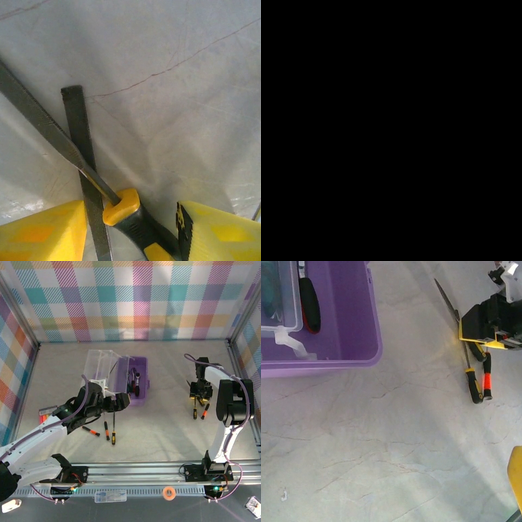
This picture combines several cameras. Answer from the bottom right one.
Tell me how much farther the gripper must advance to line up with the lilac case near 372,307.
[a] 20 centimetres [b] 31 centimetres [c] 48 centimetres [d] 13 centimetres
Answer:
[a] 20 centimetres
